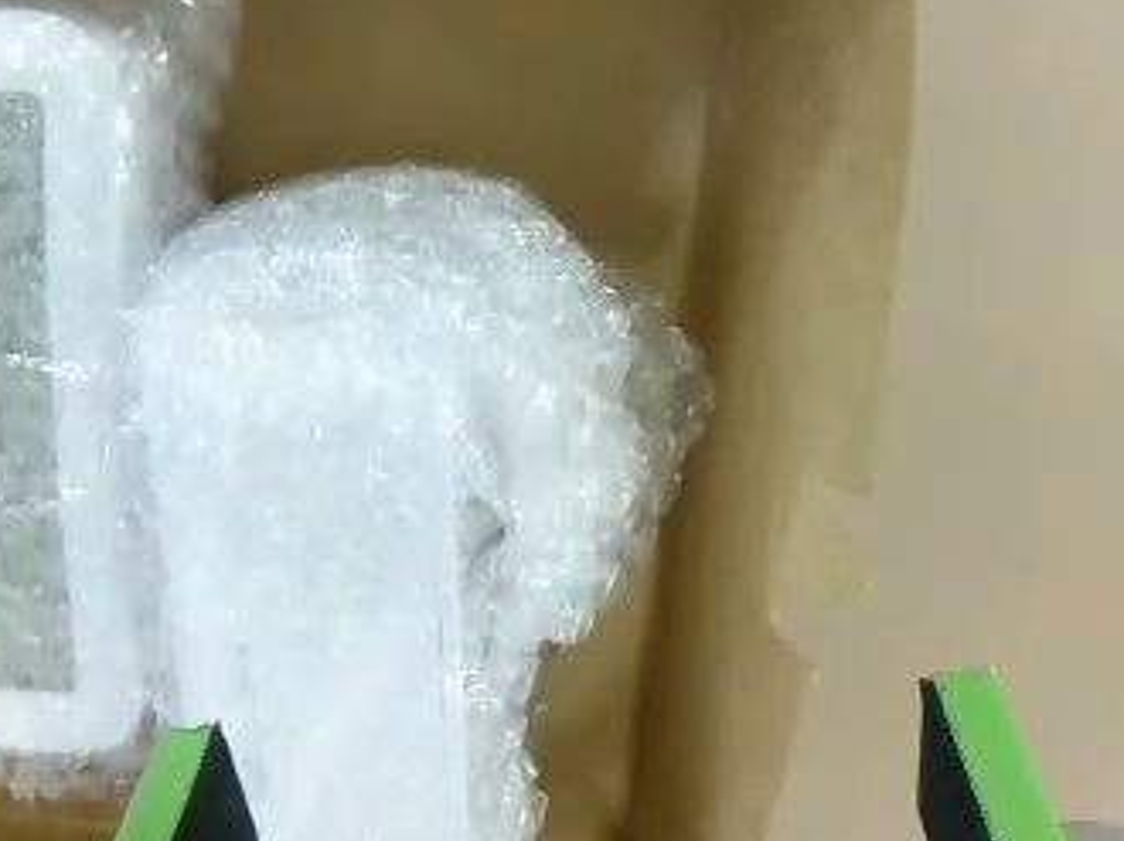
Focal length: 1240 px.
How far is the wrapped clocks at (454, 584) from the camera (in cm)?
18.9
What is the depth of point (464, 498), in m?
0.171
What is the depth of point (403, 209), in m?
0.171
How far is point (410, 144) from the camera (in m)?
0.240
